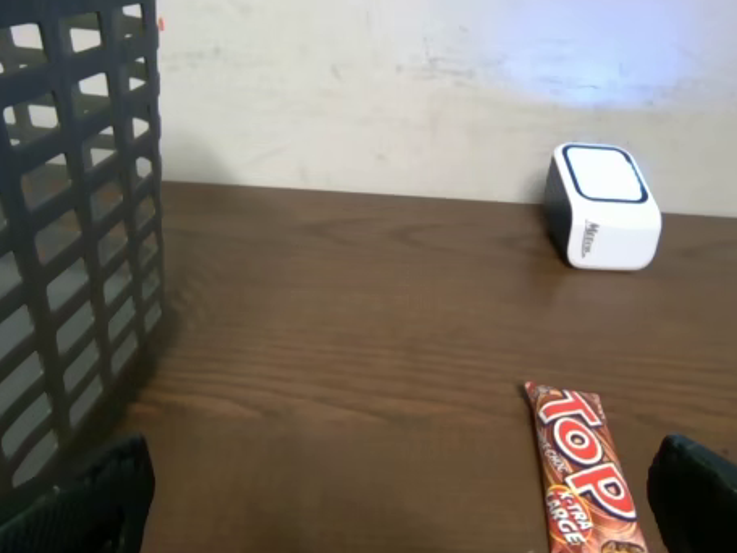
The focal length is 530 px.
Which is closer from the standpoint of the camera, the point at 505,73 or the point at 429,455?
the point at 429,455

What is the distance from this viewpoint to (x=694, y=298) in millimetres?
458

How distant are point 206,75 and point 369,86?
0.566 feet

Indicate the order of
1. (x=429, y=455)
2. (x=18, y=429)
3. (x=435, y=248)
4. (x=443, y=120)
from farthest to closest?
1. (x=443, y=120)
2. (x=435, y=248)
3. (x=429, y=455)
4. (x=18, y=429)

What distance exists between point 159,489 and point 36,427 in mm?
78

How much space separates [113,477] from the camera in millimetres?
88

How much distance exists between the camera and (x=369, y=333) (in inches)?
15.62

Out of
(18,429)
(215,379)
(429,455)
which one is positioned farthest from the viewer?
(215,379)

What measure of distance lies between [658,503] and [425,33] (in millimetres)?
525

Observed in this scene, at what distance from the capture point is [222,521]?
26.4cm

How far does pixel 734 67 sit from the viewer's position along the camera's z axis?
53.1 cm

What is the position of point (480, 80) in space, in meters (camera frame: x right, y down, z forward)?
(0.120, -0.208, 0.551)

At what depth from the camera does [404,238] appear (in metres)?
0.528

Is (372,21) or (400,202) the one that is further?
(400,202)

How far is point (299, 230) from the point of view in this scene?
1.752 feet

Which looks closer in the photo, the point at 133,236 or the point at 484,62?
the point at 133,236

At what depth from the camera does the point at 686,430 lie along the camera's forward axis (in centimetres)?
32.4

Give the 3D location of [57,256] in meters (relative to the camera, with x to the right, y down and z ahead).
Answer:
(-0.122, -0.008, 0.212)

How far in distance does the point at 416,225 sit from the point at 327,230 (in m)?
0.094

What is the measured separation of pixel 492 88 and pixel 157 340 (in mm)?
413

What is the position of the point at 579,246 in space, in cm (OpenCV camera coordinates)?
(19.8, -2.8, 48.0)

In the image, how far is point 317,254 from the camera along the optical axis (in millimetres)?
494

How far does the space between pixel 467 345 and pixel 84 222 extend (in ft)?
0.865
